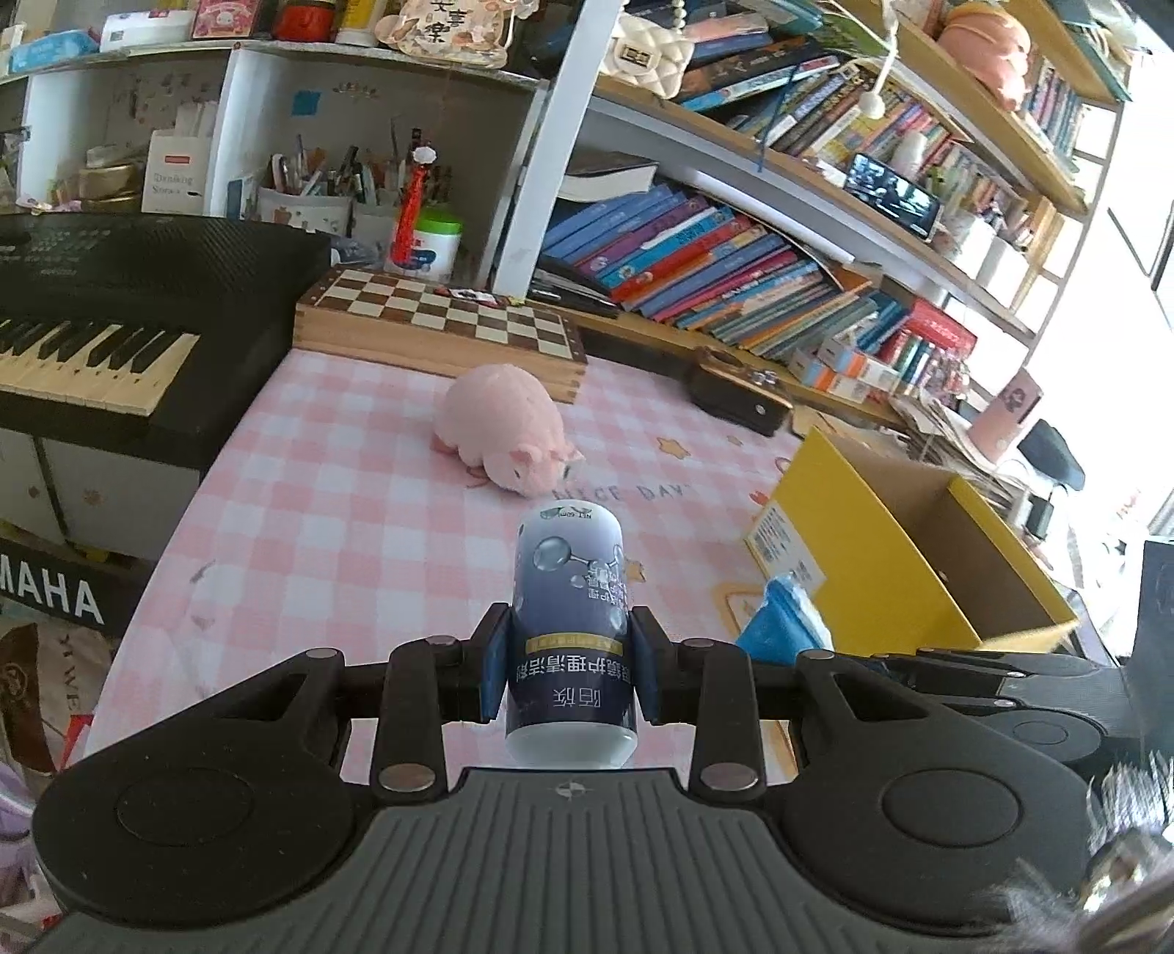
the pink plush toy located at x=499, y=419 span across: 11 centimetres
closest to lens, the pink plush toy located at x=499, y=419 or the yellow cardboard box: the yellow cardboard box
